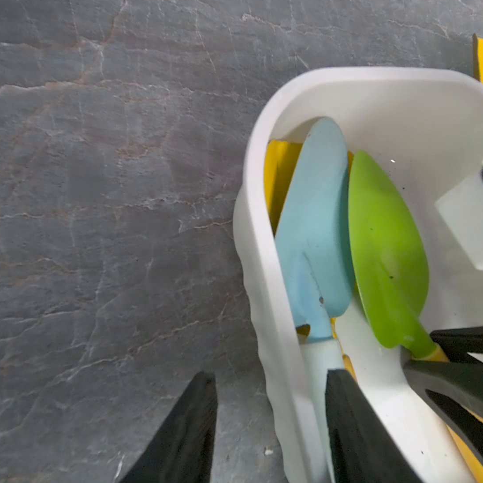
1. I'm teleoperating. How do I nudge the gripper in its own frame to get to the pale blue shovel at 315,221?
Right by 2.6 cm, up by 2.3 cm, forward by 6.8 cm
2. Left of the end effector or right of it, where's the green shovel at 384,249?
Right
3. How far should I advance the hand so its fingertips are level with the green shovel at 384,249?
8.7 cm
